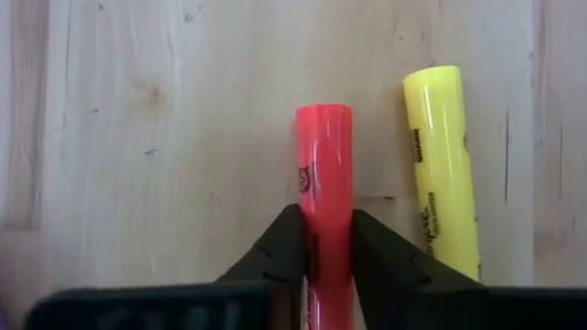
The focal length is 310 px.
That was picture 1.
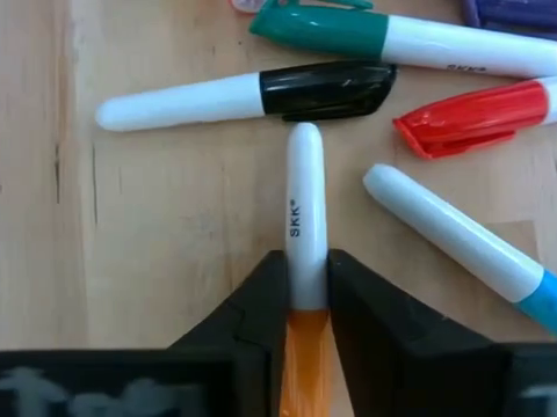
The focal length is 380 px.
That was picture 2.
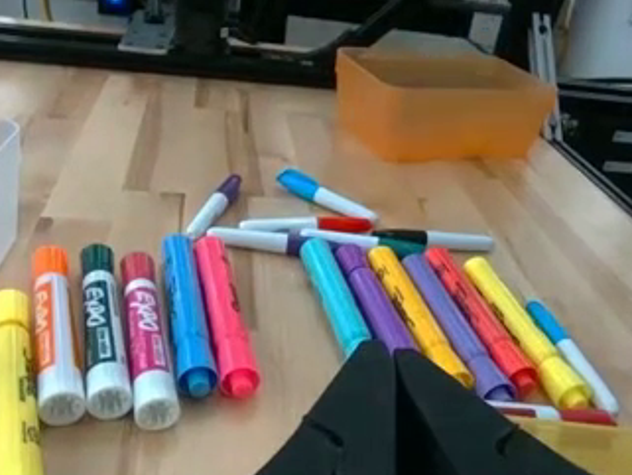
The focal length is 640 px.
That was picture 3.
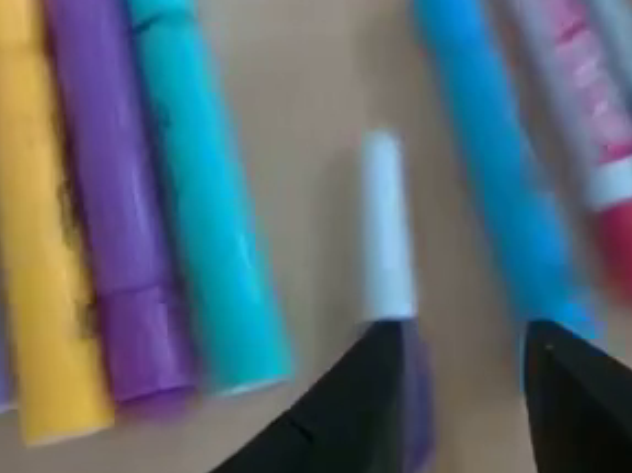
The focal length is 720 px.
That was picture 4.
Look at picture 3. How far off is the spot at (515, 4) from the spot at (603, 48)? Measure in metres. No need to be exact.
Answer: 3.11 meters
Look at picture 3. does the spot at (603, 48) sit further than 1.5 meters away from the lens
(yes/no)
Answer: Yes
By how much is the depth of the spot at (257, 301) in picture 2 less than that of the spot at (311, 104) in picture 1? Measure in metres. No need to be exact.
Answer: 0.04 meters
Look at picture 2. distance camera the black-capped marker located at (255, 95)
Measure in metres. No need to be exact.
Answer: 0.10 meters
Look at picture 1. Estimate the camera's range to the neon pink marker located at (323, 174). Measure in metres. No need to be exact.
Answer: 0.09 meters
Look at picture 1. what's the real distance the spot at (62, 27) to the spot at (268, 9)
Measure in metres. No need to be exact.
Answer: 0.07 meters
